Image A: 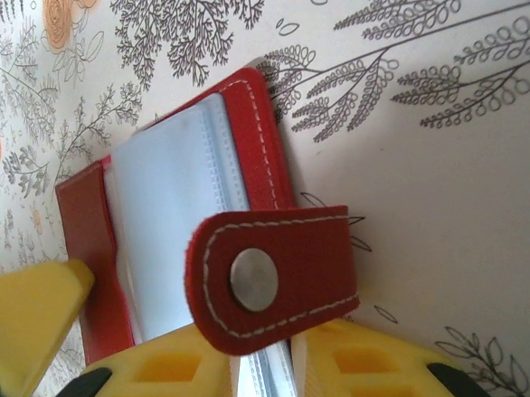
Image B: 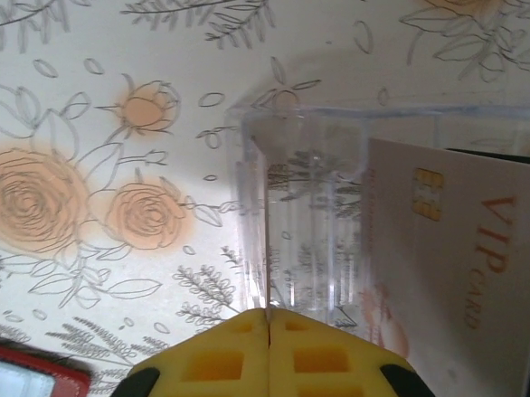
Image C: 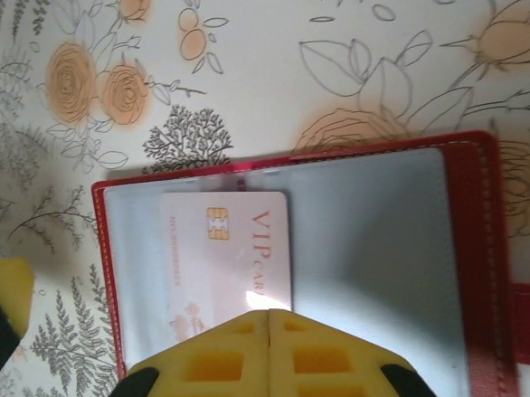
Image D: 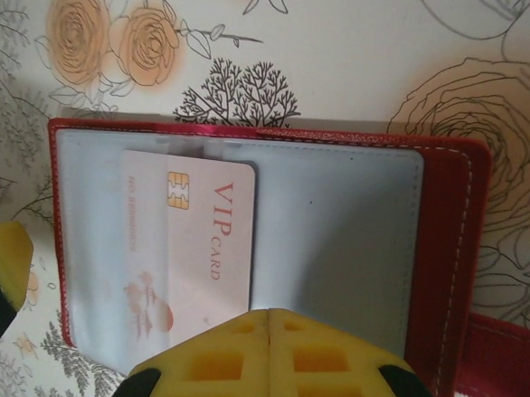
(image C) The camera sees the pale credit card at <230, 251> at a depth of thirteen centimetres.
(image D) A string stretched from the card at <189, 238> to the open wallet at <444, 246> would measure eight centimetres.
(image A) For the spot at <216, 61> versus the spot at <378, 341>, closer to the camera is the spot at <378, 341>.
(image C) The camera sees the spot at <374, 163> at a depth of eleven centimetres.
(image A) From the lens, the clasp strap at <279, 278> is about six centimetres away.
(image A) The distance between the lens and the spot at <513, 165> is six centimetres.
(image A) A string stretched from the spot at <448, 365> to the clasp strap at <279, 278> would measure three centimetres.
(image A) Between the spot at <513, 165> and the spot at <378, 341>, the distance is four centimetres.
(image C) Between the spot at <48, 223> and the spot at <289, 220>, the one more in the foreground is the spot at <289, 220>.
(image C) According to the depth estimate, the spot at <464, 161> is nine centimetres from the camera.
